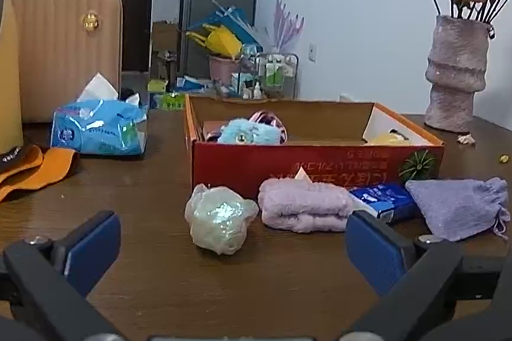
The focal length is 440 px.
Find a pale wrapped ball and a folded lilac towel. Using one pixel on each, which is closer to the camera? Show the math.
Pale wrapped ball: pixel (221, 217), depth ≈ 37.4 cm
Folded lilac towel: pixel (305, 205), depth ≈ 43.7 cm
Compare the depths: 37.4 < 43.7
Closer: pale wrapped ball
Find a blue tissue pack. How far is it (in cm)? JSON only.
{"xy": [385, 200], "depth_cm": 46.3}
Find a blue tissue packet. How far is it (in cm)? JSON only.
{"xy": [98, 128], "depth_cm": 58.2}
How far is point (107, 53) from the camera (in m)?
0.677
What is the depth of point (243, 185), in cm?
49.9
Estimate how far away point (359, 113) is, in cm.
74.2
